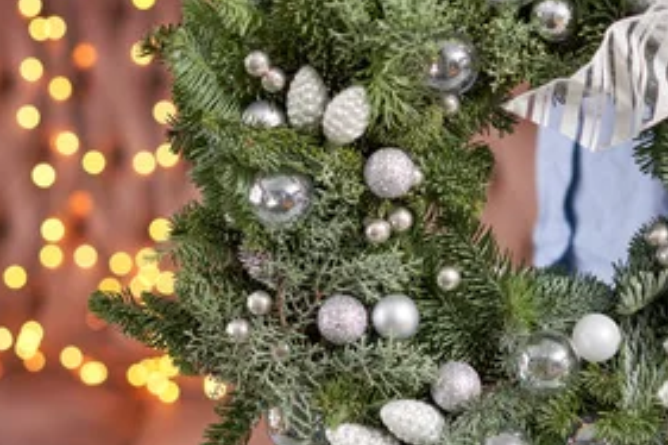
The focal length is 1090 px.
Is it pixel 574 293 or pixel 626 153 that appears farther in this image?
pixel 626 153

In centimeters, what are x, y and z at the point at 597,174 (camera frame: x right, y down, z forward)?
(21, -4, 86)

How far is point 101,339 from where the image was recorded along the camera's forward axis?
2.05 m

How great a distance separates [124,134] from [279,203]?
147 centimetres

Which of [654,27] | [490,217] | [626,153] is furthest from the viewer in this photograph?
[490,217]

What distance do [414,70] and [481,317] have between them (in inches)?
6.4

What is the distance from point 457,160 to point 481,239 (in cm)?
6

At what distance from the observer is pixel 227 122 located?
2.03ft

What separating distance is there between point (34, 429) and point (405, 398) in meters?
1.10

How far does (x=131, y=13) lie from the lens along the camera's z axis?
201cm

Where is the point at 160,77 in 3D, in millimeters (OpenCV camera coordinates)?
(-322, -269, 2010)

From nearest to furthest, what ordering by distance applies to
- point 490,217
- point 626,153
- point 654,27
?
point 654,27
point 626,153
point 490,217

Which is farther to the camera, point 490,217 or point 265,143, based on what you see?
point 490,217

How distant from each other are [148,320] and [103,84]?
140 centimetres

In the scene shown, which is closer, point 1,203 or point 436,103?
point 436,103

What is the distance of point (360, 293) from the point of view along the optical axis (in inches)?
25.7

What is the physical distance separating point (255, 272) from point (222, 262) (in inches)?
1.0

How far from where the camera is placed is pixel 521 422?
0.64 m

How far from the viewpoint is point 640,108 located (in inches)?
23.8

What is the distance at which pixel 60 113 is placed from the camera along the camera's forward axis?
204cm

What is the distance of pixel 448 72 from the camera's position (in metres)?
0.62

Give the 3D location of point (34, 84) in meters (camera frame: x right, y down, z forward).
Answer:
(-0.56, -0.26, 2.04)

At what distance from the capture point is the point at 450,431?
0.65 m
